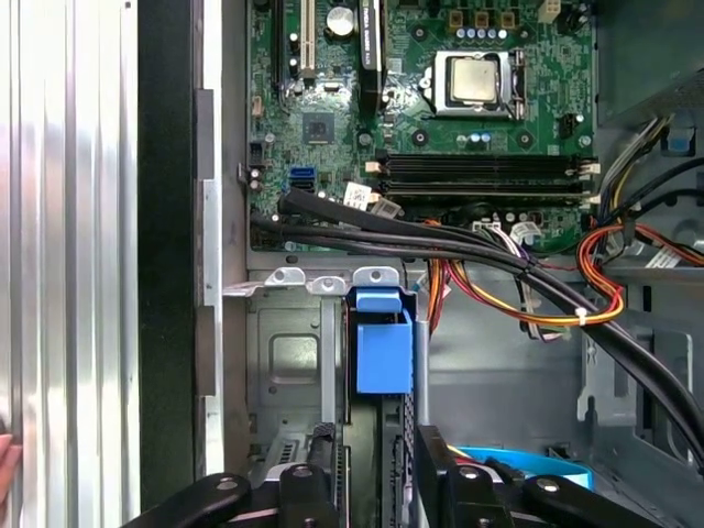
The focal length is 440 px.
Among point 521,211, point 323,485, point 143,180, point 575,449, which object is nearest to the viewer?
point 323,485

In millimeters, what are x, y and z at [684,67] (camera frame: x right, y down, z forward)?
(183, -111, 238)

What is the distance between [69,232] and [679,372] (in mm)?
401

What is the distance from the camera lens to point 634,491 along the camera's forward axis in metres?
0.27

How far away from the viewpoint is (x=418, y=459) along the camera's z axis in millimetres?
142

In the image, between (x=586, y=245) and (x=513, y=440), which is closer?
(x=586, y=245)

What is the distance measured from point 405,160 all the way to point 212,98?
167 millimetres

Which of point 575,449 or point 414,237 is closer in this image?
point 414,237

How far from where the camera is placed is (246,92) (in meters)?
0.30

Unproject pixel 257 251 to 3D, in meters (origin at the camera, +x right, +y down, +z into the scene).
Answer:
(-0.066, -0.013, 0.304)

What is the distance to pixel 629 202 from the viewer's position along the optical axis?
0.29m

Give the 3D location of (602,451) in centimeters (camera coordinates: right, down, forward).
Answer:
(17.6, 12.8, 30.2)

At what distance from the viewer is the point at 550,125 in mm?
307

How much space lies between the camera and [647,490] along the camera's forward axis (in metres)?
0.26

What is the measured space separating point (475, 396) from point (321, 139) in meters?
0.22

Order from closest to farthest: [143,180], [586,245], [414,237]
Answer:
[143,180] < [414,237] < [586,245]

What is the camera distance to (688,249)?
30.8cm

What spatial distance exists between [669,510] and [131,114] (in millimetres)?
428

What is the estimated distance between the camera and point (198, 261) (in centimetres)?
15.0

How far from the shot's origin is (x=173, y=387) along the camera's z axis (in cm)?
14.6

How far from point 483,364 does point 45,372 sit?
322 mm

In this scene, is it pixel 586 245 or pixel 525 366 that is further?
pixel 525 366

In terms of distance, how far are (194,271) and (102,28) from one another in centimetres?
27.9
